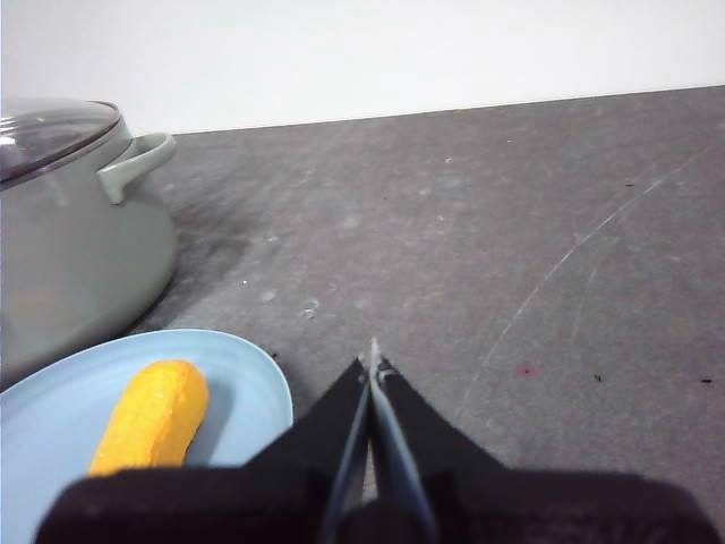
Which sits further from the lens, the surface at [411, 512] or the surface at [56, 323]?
the surface at [56, 323]
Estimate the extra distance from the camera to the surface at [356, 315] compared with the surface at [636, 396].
roughly 0.095 metres
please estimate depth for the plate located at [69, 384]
roughly 0.319 metres
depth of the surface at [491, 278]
roughly 0.377 metres
